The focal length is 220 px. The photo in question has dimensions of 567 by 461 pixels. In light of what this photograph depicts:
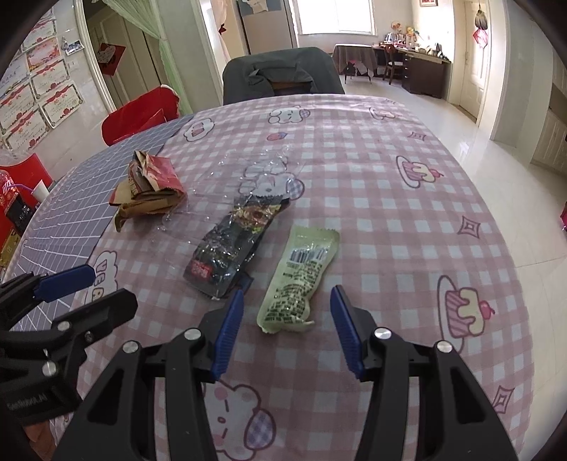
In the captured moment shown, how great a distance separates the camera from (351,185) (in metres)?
0.184

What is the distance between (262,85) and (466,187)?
3.006ft

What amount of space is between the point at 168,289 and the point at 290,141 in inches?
8.19

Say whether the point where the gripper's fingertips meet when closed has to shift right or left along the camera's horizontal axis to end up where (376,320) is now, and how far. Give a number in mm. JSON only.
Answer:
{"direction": "right", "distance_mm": 52}

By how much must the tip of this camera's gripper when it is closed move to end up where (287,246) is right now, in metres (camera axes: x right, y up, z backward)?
(0.000, 0.030, -0.026)

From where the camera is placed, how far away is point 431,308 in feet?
0.359

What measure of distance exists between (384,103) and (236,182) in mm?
310

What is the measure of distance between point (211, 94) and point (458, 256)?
7.461 feet

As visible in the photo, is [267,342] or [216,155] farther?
[216,155]

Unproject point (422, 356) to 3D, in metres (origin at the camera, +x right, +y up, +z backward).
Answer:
(0.055, -0.047, -0.065)

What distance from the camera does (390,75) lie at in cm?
264.4

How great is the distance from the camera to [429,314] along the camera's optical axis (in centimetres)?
10.7

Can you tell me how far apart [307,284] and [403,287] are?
62 millimetres

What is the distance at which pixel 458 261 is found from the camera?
0.123 metres

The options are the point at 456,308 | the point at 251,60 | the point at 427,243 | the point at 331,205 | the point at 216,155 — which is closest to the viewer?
the point at 456,308

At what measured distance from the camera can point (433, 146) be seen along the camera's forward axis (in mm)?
213

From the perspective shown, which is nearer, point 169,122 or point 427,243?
point 427,243

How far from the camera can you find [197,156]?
265 mm

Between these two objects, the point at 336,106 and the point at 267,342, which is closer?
the point at 267,342

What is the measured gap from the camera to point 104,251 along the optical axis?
186 mm

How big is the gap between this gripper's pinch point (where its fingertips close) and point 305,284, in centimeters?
1.4

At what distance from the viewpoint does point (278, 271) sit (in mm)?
143

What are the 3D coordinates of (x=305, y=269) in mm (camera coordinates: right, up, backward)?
(13, -21, -141)

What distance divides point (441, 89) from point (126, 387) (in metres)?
4.154

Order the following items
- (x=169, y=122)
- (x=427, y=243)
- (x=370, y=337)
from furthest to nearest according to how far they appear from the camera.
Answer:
1. (x=169, y=122)
2. (x=427, y=243)
3. (x=370, y=337)

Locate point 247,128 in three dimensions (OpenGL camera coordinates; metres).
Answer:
(-0.056, 0.160, -0.289)

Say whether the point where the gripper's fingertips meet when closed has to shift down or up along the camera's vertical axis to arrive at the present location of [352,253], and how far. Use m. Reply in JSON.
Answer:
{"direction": "up", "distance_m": 0.026}
